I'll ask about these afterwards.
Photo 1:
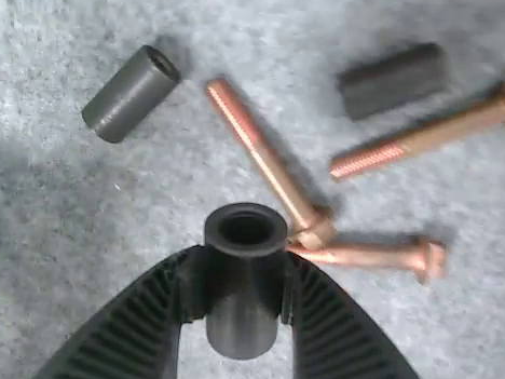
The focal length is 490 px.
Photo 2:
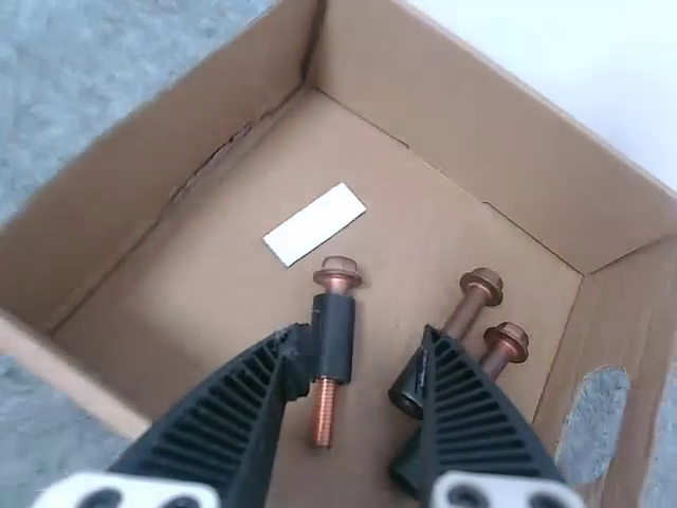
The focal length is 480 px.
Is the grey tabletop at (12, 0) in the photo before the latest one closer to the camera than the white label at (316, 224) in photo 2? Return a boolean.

true

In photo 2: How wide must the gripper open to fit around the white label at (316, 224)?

18 millimetres

